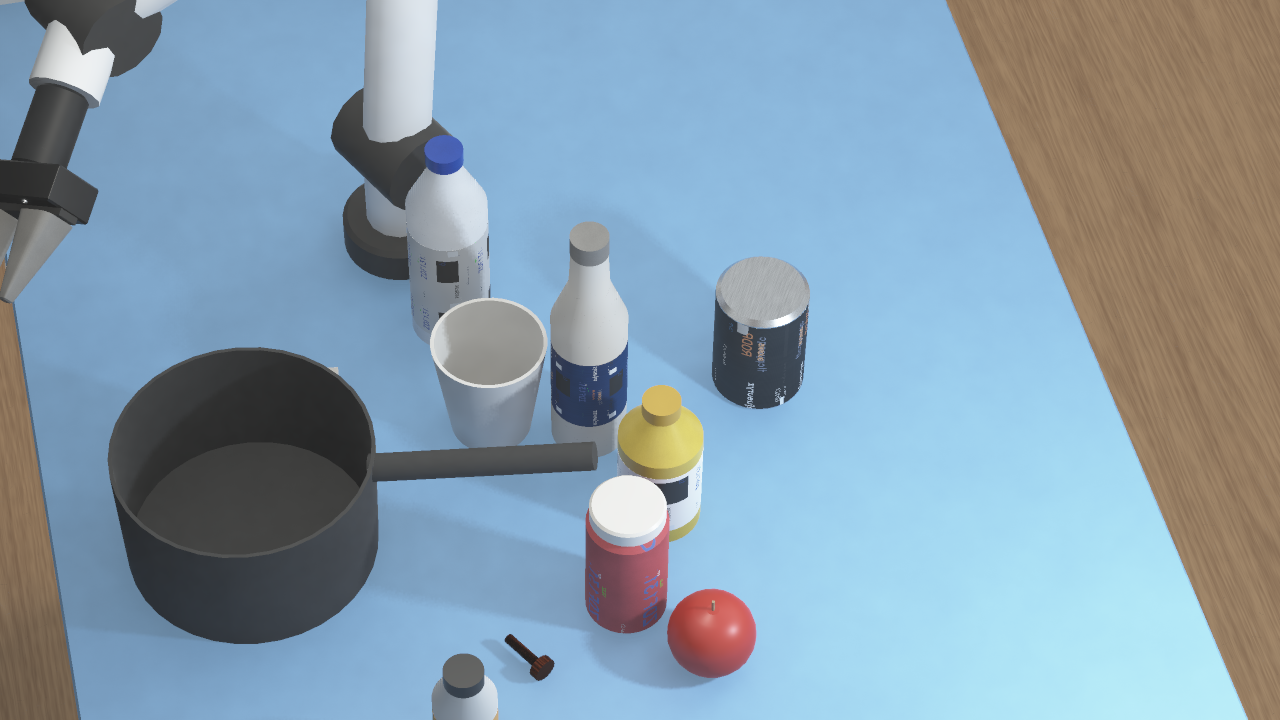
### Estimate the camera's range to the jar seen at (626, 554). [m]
approx. 2.47 m

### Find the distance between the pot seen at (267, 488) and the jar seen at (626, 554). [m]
approx. 0.33 m

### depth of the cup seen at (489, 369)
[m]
approx. 2.68 m

